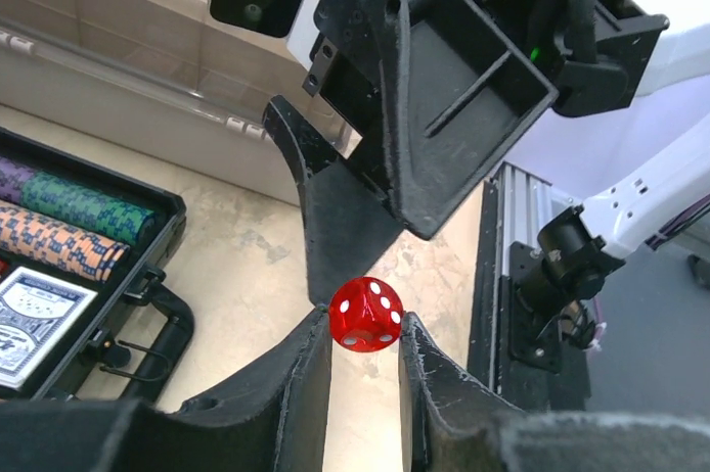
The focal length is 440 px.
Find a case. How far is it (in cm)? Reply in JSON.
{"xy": [86, 349], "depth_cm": 32.8}
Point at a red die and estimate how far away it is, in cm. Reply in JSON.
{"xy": [366, 311], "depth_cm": 12.7}
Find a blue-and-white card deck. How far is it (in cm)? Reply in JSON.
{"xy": [5, 336], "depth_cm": 32.7}
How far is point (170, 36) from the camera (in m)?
0.406
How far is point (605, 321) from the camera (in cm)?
62.2
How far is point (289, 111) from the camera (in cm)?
23.1
